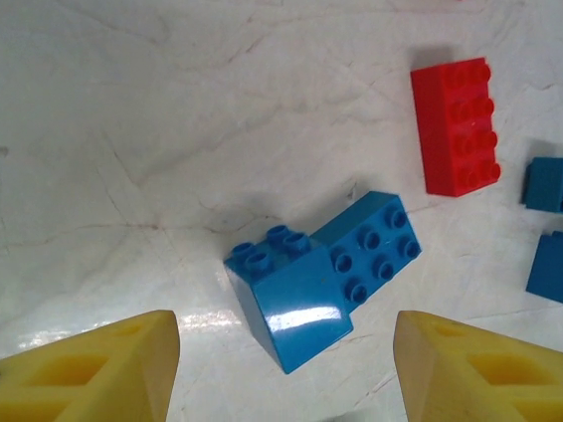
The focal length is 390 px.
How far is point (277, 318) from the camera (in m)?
0.136
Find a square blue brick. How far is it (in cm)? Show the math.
Location: (283, 282)
Endpoints: (266, 237), (315, 354)
Size in the image = sqrt((315 - 266)^2 + (354 - 237)^2) = 127 px
Actual size ≈ 4.8 cm
Depth = focal length * actual size / size in the image = 390 * 4.8 / 127 = 14.7 cm
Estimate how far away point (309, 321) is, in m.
0.141
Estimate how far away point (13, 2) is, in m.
0.122
